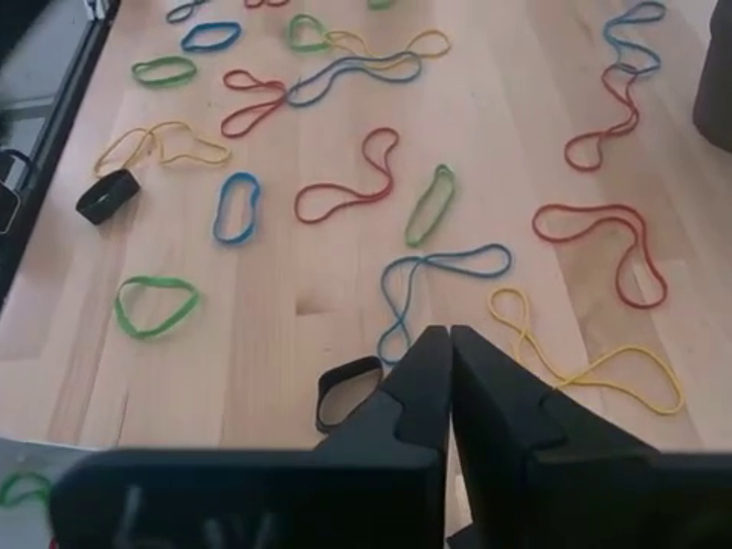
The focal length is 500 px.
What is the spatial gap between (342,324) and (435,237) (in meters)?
0.096

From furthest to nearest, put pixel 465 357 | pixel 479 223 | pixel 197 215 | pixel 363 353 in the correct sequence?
pixel 197 215 → pixel 479 223 → pixel 363 353 → pixel 465 357

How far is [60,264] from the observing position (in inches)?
16.10

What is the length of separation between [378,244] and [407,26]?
0.916 ft

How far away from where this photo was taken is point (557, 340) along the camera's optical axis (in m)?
0.314

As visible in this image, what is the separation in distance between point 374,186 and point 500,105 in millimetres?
141

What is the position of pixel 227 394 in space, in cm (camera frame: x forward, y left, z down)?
(32.8, 9.0, 7.8)

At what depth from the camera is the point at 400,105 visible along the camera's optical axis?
0.453 m

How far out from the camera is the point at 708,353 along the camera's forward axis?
0.971 ft

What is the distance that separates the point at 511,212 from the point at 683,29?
0.925 feet

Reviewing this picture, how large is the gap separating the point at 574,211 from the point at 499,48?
8.28 inches

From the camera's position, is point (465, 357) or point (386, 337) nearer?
point (465, 357)

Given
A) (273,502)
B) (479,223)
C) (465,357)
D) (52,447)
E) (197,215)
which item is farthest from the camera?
(197,215)

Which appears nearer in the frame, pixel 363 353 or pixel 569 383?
pixel 569 383

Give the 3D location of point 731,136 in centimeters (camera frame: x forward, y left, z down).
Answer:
(36.1, -27.8, -10.5)

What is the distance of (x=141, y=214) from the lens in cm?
42.5

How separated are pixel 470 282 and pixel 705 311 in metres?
0.152

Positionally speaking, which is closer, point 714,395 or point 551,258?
point 714,395

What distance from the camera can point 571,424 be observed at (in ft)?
0.203

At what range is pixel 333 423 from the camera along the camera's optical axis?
0.308m

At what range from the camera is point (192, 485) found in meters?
0.034

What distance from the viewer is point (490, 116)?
0.430m

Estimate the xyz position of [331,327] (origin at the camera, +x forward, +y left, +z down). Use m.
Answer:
(0.343, 0.023, 0.036)
